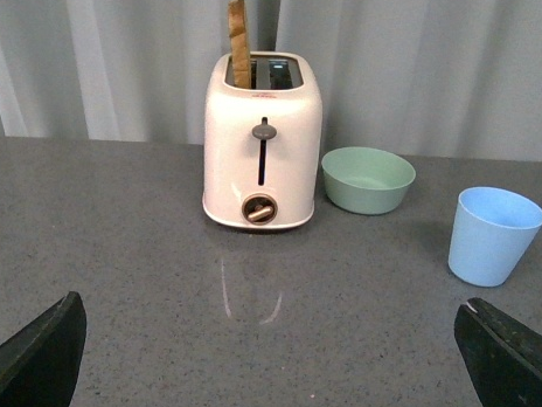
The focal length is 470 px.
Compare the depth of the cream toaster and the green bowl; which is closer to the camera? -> cream toaster
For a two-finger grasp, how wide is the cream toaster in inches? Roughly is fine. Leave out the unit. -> 5
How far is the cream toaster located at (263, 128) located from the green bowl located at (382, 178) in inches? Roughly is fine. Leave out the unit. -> 11
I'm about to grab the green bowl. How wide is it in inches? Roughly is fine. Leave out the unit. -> 4
